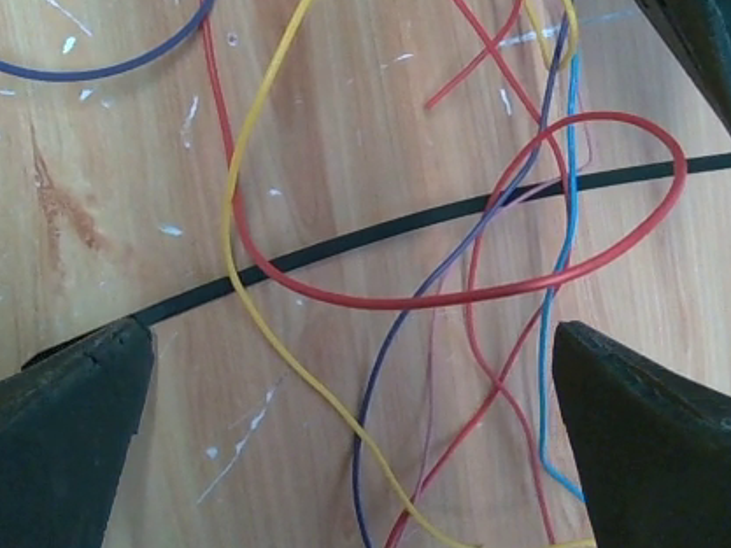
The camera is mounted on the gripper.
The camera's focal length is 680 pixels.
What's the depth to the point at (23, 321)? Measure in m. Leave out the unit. 0.140
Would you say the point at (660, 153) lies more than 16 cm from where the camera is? Yes
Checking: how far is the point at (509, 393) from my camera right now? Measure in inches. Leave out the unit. 9.2
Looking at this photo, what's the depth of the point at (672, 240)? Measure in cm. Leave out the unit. 30.1
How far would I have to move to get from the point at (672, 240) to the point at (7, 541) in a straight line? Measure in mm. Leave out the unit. 283
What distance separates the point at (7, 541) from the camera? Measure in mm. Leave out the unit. 92
